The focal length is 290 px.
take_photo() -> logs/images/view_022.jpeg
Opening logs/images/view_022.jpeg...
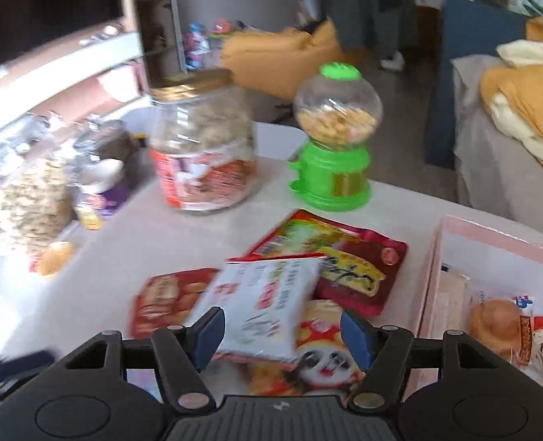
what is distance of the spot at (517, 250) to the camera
Roughly 17.8 centimetres.
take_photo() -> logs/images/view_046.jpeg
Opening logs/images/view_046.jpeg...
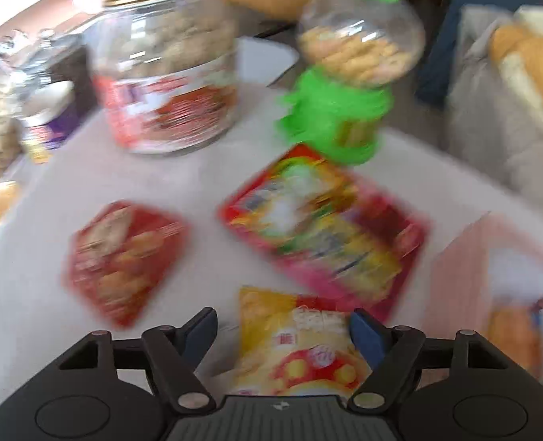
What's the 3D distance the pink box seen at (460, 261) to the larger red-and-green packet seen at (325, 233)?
About 8.8 centimetres, straight-line.
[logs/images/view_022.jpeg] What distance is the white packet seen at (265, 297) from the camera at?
Maybe 18.9 centimetres.
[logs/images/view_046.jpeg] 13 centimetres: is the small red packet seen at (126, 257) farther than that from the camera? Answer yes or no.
yes
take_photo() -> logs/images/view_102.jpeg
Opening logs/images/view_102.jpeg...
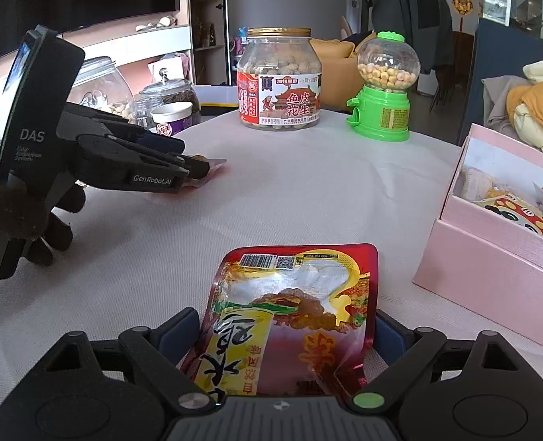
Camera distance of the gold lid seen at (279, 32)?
Somewhere near 33.2 centimetres.
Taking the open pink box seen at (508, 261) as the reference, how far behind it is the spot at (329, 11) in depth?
Roughly 357.0 centimetres.
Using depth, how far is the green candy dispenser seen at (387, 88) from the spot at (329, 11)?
Around 458.4 centimetres.
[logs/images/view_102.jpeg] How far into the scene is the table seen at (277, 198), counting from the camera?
Its depth is about 25.3 centimetres.
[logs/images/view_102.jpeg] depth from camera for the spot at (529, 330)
Maybe 11.8 centimetres.
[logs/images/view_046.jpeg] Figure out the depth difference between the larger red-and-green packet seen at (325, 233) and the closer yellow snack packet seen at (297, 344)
Something like 5.7 centimetres.
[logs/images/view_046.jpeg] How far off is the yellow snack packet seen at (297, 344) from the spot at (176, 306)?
Straight line: 8.1 centimetres.
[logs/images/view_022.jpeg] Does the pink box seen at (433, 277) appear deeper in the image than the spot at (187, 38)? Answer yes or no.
no
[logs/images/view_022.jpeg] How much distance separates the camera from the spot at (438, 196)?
The spot at (438, 196) sits about 118.9 centimetres away.
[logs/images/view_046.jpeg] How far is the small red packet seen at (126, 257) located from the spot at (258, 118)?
Somewhere around 17.2 centimetres.
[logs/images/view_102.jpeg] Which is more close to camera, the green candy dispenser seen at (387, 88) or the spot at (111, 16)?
It looks like the green candy dispenser seen at (387, 88) is nearer.
